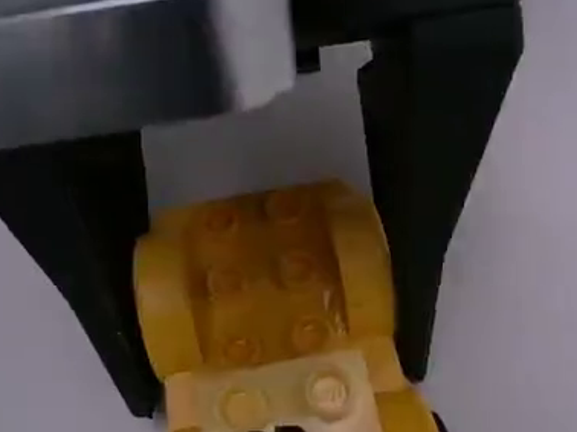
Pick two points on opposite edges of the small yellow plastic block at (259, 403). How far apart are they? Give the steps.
True size ≈ 5.0 cm
Edge pixels: (167, 412), (412, 390)
Size in the image = √((412 − 167)² + (412 − 390)²) = 246 px
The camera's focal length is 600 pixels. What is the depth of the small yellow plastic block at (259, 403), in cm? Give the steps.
Distance from the camera = focal length × true size ÷ size in the image = 600 × 5.0 ÷ 246 = 12.2 cm
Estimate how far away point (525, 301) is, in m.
0.155
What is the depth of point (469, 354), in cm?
15.0
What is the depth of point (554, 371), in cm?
14.6
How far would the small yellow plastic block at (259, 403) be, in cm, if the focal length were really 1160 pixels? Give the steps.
Distance from the camera = focal length × true size ÷ size in the image = 1160 × 5.0 ÷ 246 = 23.6 cm
